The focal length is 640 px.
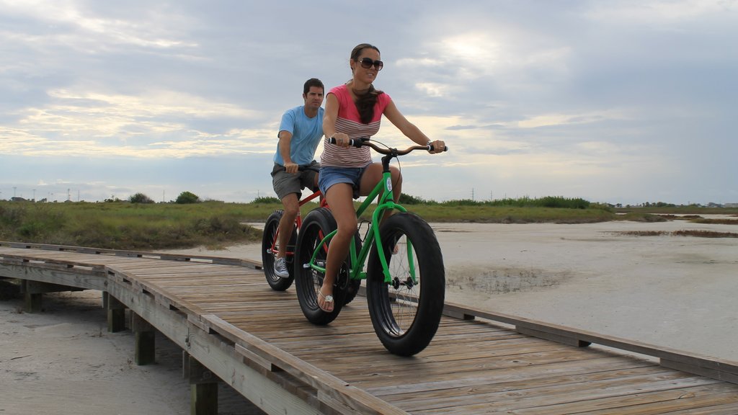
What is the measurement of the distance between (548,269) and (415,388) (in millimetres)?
13534

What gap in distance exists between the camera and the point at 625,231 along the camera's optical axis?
32.4 metres

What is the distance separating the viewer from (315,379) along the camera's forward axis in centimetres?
296

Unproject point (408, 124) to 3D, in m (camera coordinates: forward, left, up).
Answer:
(4.29, -0.26, 0.56)

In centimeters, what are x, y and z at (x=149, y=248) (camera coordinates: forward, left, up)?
(2006, 689, -128)

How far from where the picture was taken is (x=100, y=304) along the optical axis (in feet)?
38.5

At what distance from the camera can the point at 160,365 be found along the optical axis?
7.71 meters

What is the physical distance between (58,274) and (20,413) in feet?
15.6

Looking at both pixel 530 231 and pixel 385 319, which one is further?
pixel 530 231

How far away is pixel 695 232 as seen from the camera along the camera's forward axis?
30.5 meters

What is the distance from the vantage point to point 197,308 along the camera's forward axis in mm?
4965

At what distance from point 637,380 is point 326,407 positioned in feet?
5.61

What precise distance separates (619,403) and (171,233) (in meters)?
19.9

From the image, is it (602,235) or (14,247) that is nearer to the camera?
(14,247)

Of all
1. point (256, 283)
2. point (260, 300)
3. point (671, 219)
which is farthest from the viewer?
point (671, 219)

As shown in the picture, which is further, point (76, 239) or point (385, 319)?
point (76, 239)

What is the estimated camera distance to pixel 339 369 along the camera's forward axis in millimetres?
3521

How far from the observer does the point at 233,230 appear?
2339 centimetres

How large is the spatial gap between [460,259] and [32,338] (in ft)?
39.2

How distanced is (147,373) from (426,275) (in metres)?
4.98

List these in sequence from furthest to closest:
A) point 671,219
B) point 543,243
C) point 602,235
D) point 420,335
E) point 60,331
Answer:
point 671,219
point 602,235
point 543,243
point 60,331
point 420,335

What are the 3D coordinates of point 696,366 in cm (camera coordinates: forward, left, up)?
(350, -180, -87)

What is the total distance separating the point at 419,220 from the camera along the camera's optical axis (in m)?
3.60
